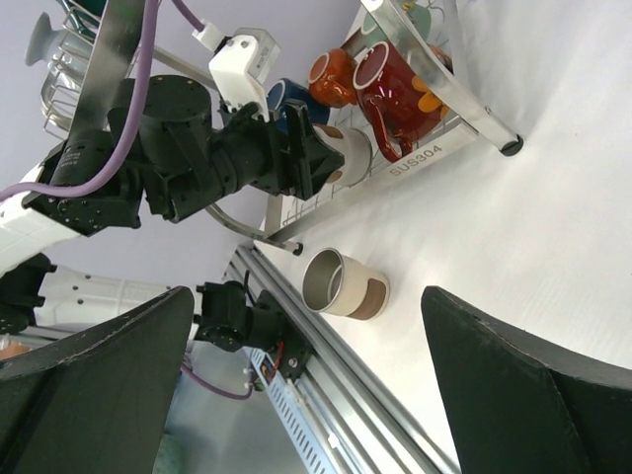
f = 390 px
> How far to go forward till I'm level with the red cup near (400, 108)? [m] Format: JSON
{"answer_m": 0.289}
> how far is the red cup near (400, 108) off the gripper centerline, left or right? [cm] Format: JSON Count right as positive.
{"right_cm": 9.4}
